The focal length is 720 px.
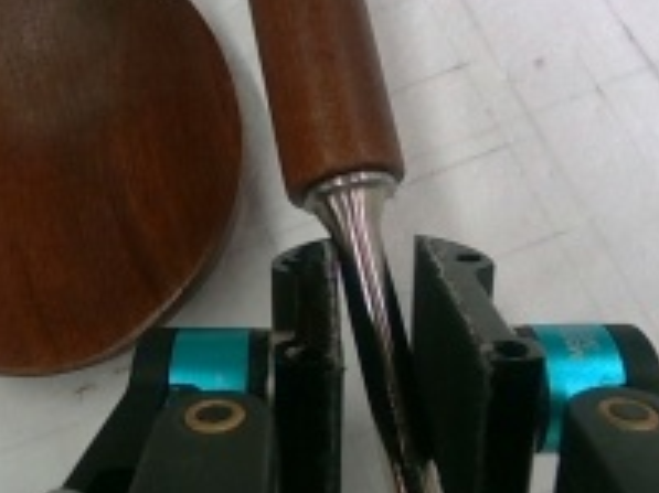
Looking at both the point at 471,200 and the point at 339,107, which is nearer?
the point at 339,107

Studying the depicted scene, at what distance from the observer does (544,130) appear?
0.138 meters

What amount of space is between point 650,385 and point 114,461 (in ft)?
0.183

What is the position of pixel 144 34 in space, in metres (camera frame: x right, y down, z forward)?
(-0.035, -0.040, 0.136)

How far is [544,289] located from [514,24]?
0.182 ft

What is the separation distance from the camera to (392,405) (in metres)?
0.087

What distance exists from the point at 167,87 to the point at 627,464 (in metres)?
0.102

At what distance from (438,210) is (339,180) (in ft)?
0.166

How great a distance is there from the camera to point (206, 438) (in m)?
0.065

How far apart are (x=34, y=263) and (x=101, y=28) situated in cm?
4.8

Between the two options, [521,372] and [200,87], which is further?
[200,87]

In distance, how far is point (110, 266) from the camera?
0.123m

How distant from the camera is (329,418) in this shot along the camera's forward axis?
0.075 metres

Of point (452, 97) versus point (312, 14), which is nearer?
point (312, 14)

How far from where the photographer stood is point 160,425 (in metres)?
0.063

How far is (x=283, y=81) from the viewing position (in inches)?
3.56

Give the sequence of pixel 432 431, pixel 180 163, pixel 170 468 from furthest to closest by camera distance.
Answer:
pixel 180 163 > pixel 432 431 > pixel 170 468

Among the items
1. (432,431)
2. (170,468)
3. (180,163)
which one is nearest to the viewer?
(170,468)

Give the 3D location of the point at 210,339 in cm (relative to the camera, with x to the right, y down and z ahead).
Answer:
(-1.3, 1.0, 8.0)

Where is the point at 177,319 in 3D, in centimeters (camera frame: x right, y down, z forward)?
(-2.8, 1.3, 13.0)

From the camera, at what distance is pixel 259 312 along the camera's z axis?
0.129 m

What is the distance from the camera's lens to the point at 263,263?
0.433 feet

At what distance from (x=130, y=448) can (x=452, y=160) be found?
0.086 meters
